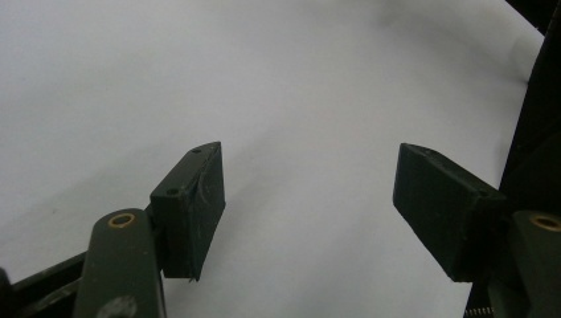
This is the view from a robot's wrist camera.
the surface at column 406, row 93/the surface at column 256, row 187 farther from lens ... the surface at column 406, row 93
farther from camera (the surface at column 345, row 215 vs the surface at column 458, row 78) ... the surface at column 458, row 78
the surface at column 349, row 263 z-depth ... 15.3 centimetres
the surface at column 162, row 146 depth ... 14.2 centimetres
